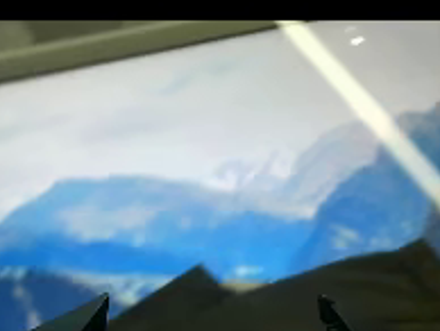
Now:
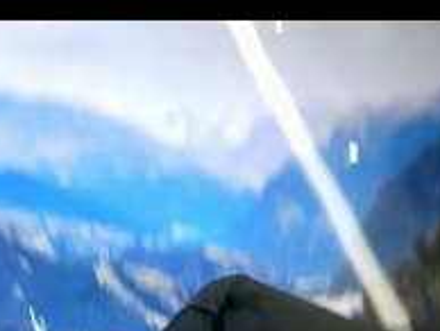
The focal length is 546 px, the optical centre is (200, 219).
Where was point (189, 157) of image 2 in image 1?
[238, 205]
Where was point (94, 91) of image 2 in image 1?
[152, 168]
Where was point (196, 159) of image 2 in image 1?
[244, 206]
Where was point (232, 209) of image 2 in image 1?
[281, 243]
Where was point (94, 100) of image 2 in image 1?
[152, 175]
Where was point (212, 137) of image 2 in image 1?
[258, 183]
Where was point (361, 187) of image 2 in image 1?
[412, 199]
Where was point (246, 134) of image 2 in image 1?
[289, 175]
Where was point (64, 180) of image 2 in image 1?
[132, 244]
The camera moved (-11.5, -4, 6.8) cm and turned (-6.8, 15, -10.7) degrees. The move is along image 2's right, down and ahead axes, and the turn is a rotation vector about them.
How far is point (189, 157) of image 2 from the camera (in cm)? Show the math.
Match in image 1: (238, 205)
Lens distortion: small
Corrected for the turn = (238, 205) rotated by (6.8, -15, 10.7) degrees = (102, 133)
Disparity in x = 102 − 189 = -87 px
Pixels from centre = 102 − 200 = -98 px
Depth = (focal length × move right − pixels from centre × move ahead) / disparity = (546 × (-11.5) − (-98) × 6.8) / (-87) = (-6279 − (-666.4)) / (-87) = -5612.6 / (-87) = 64.5 cm
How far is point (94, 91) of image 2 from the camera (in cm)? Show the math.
Match in image 1: (152, 168)
Lens distortion: small
Corrected for the turn = (152, 168) rotated by (6.8, -15, 10.7) degrees = (17, 74)
Disparity in x = 17 − 94 = -77 px
Pixels from centre = 17 − 200 = -183 px
Depth = (focal length × move right − pixels from centre × move ahead) / disparity = (546 × (-11.5) − (-183) × 6.8) / (-77) = (-6279 − (-1244.4)) / (-77) = -5034.6 / (-77) = 65.4 cm
